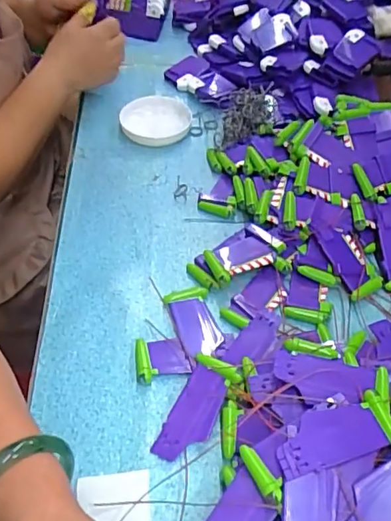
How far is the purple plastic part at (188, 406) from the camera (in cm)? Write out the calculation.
Edge pixels: (216, 372), (168, 461)
True size ≈ 8.1 cm
Apparent size = √((216 - 168)² + (461 - 372)²) = 101 px
Focal length ≈ 500 px
Distance from the camera = focal length × true size / apparent size = 500 × 8.1 / 101 = 40.1 cm
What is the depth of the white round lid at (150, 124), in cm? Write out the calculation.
Edge pixels: (119, 121), (191, 121)
True size ≈ 9.3 cm
Apparent size = 191 - 119 = 72 px
Distance from the camera = focal length × true size / apparent size = 500 × 9.3 / 72 = 64.6 cm
